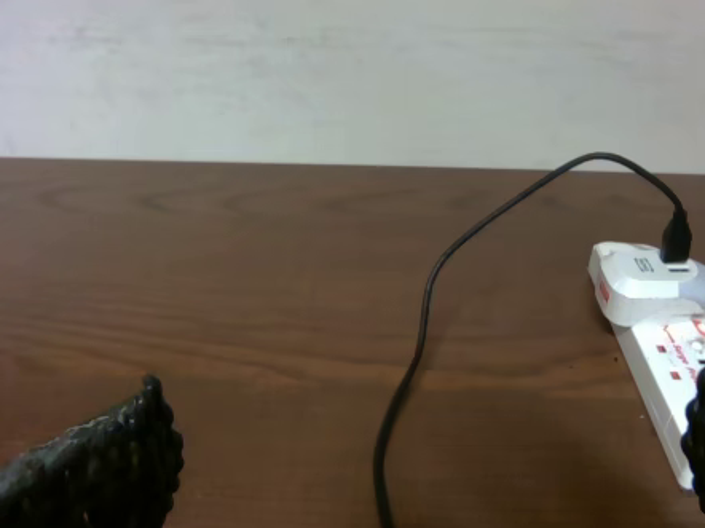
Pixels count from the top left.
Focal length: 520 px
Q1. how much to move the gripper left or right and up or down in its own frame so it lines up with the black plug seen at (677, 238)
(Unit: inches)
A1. 6.4 inches right; 2.4 inches down

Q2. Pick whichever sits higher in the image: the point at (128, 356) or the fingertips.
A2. the point at (128, 356)

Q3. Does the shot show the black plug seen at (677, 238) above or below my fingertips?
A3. above

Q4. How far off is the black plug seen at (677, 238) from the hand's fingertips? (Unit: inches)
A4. 11.5 inches

